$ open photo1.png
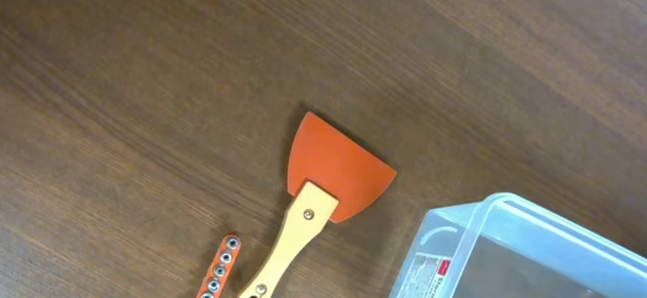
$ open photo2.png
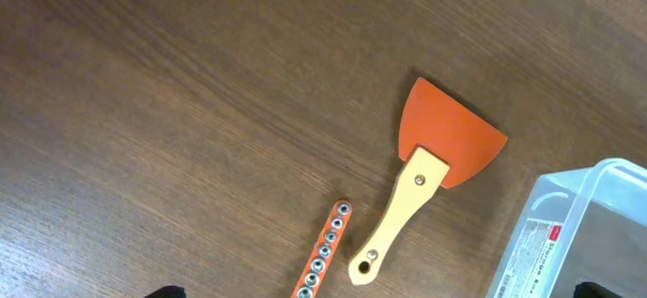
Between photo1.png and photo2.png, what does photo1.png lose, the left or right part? Left.
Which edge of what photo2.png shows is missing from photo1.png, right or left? Left.
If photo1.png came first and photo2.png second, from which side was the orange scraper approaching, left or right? Left.
